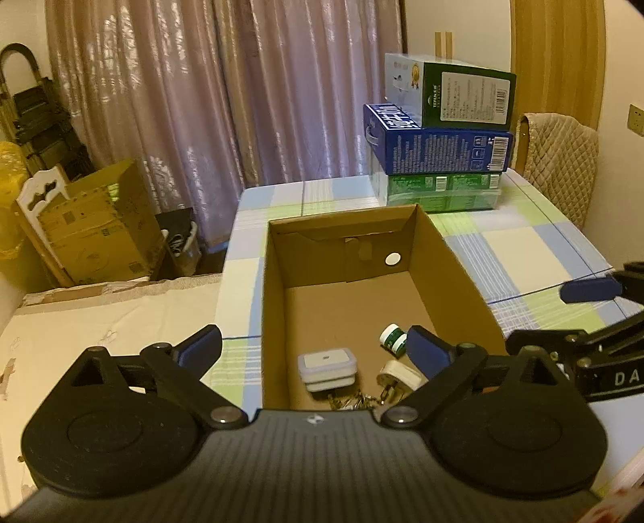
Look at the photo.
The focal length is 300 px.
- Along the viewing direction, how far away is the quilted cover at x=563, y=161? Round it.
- 68 centimetres.
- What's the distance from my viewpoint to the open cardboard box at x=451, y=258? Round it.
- 32 centimetres.
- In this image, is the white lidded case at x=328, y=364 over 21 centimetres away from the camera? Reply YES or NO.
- YES.
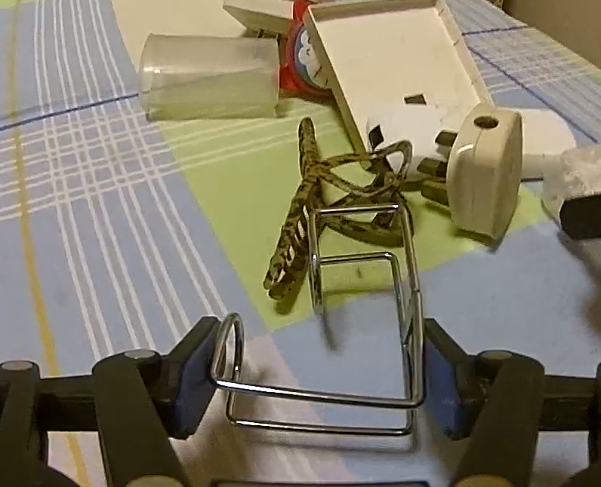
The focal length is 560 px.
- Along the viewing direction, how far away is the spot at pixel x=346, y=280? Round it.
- 22 centimetres.
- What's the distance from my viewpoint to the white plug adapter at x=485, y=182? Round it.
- 21 centimetres.
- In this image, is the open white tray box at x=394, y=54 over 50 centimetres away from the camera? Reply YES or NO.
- NO.
